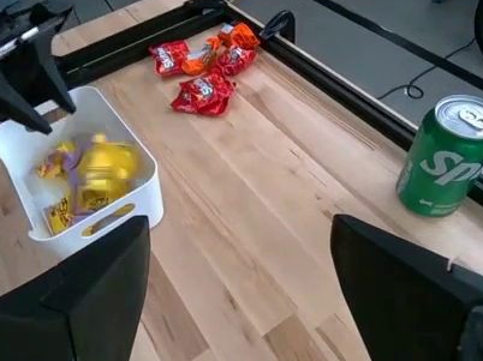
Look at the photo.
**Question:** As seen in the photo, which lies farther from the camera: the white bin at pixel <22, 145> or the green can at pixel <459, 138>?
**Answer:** The white bin

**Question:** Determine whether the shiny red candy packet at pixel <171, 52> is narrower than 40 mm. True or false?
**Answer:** False

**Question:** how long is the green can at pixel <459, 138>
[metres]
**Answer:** Approximately 0.124 m

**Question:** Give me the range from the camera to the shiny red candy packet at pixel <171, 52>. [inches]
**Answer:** Approximately 25.0 in

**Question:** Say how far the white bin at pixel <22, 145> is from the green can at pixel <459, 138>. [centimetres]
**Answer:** Approximately 47.2 cm

